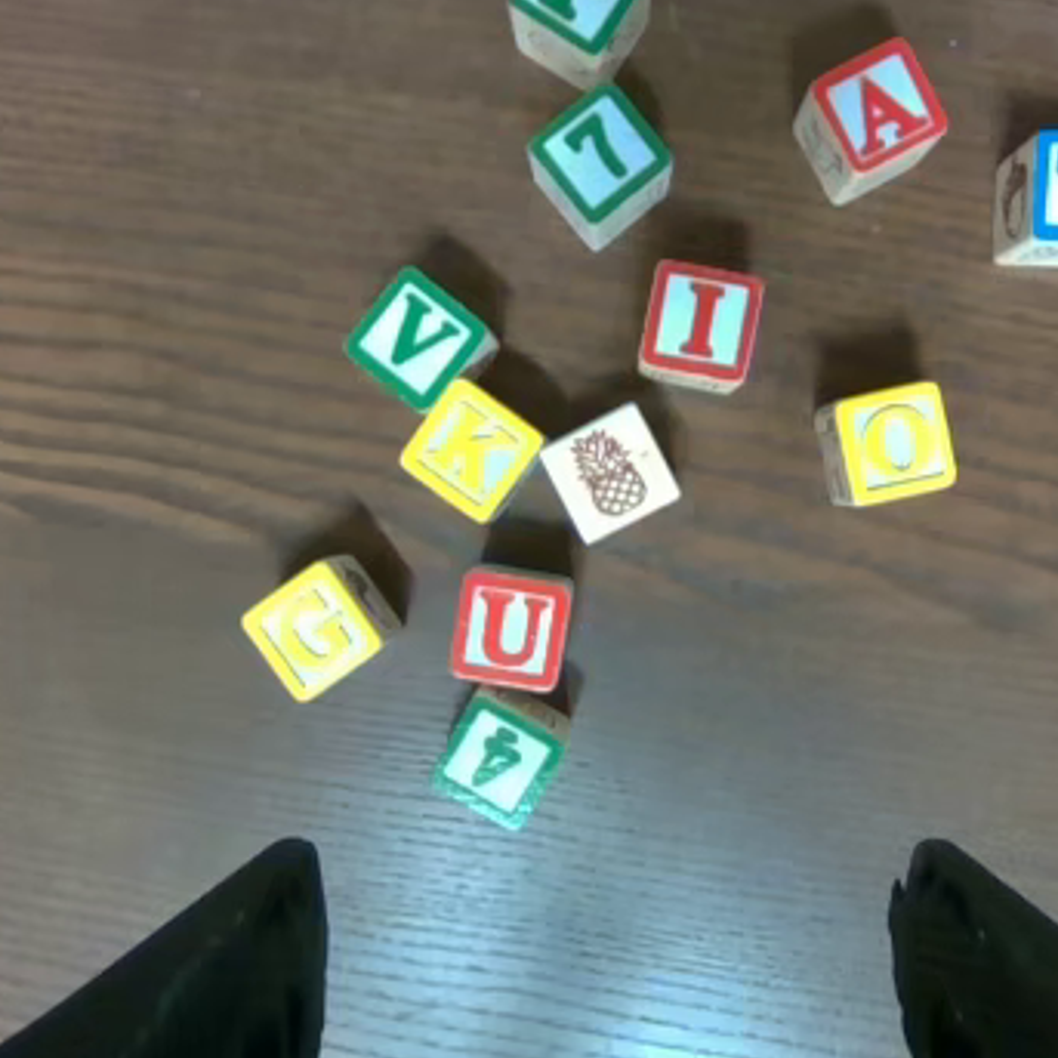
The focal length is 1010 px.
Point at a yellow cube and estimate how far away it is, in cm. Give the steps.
Position in the image: (325, 621)
Edge pixels: (270, 662), (375, 587)
Size in the image = √((375 − 270)² + (662 − 587)²) = 129 px
Real size ≈ 3.6 cm
Depth = focal length × real size ÷ size in the image = 1010 × 3.6 ÷ 129 = 28.2 cm
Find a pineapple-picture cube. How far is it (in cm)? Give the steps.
Position in the image: (606, 464)
Edge pixels: (587, 427), (635, 524)
Size in the image = √((635 − 587)² + (524 − 427)²) = 108 px
Real size ≈ 3.0 cm
Depth = focal length × real size ÷ size in the image = 1010 × 3.0 ÷ 108 = 28.1 cm
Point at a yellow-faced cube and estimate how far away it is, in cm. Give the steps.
Position in the image: (886, 433)
Edge pixels: (825, 458), (949, 432)
Size in the image = √((949 − 825)² + (458 − 432)²) = 127 px
Real size ≈ 3.4 cm
Depth = focal length × real size ÷ size in the image = 1010 × 3.4 ÷ 127 = 27.0 cm
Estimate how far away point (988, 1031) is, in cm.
7.4
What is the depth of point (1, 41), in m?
0.304
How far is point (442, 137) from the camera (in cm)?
30.4
